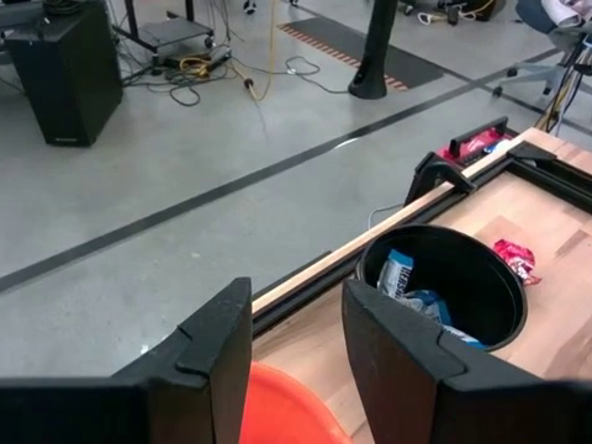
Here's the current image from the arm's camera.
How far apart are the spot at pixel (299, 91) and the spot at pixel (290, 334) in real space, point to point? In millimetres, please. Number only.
2433
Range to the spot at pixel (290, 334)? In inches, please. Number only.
17.6
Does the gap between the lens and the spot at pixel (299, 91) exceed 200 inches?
No.
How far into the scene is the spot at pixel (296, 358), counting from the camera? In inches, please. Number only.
16.8
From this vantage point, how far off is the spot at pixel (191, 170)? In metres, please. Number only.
1.987
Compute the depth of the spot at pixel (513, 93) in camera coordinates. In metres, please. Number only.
2.886
